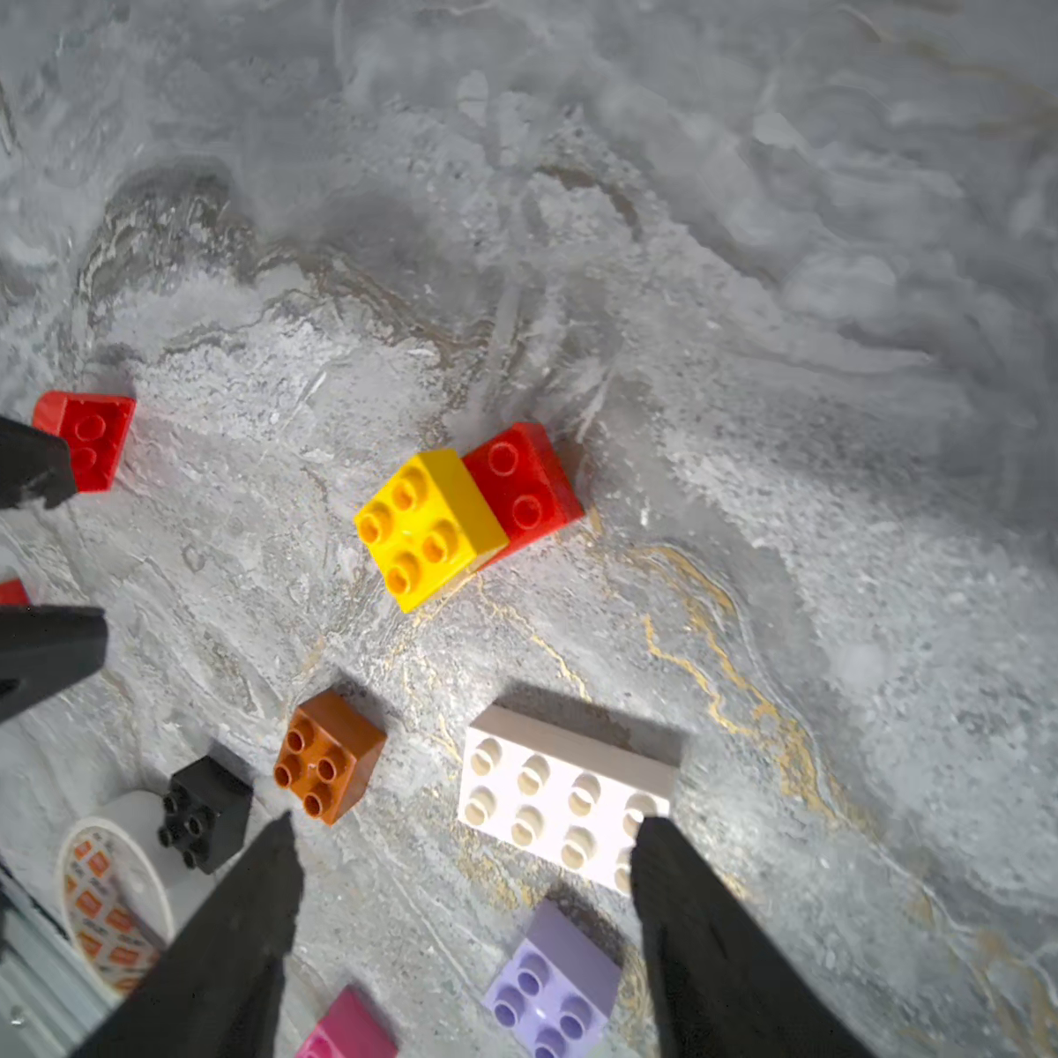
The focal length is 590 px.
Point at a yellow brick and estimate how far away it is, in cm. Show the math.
Location: (430, 534)
Edges: (374, 558), (479, 491)
Size in the image = √((479 − 374)² + (558 − 491)²) = 125 px
Real size ≈ 3.6 cm
Distance = focal length × real size / size in the image = 590 × 3.6 / 125 = 17.0 cm
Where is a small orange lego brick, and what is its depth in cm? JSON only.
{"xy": [331, 747], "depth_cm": 21.7}
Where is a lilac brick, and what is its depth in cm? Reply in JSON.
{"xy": [554, 989], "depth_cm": 18.5}
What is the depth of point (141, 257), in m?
0.262
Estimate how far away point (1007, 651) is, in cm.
14.4
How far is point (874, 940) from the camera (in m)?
0.162
